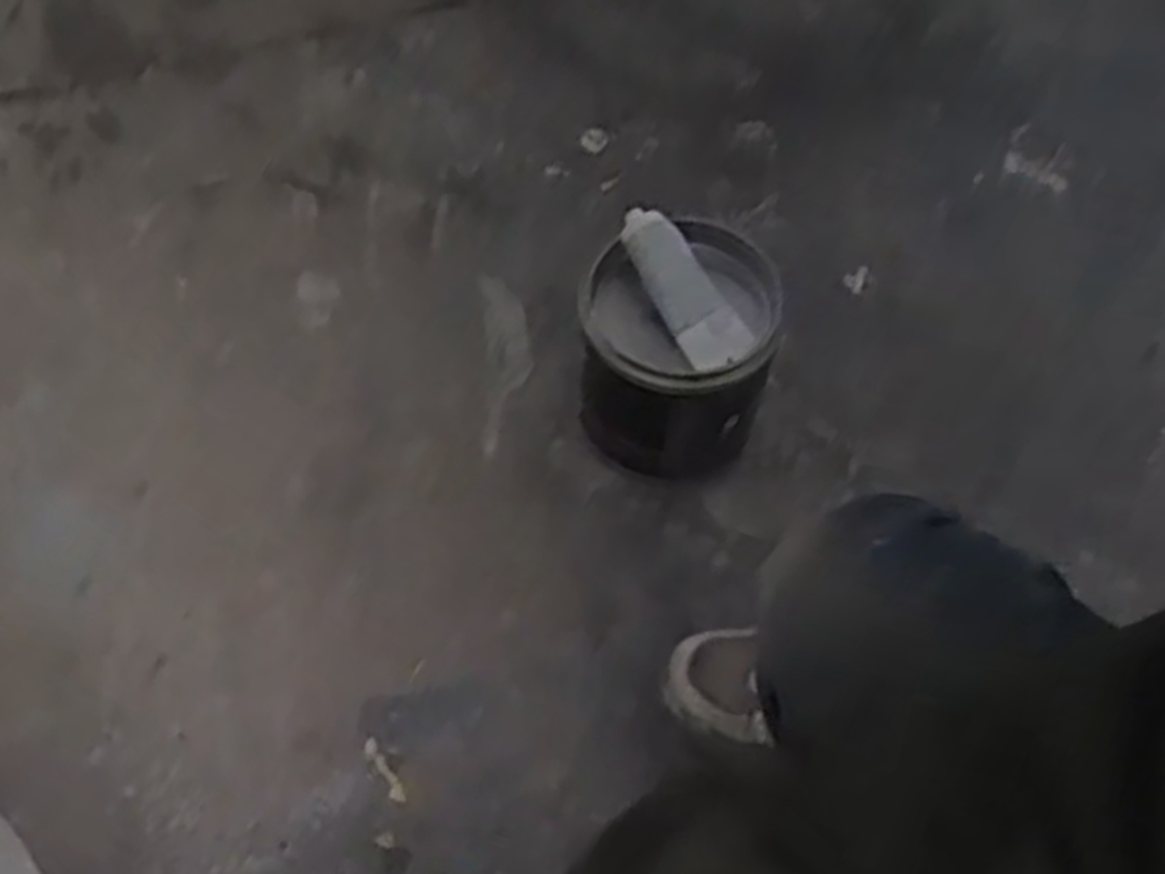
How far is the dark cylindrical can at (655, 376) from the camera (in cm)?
98.3
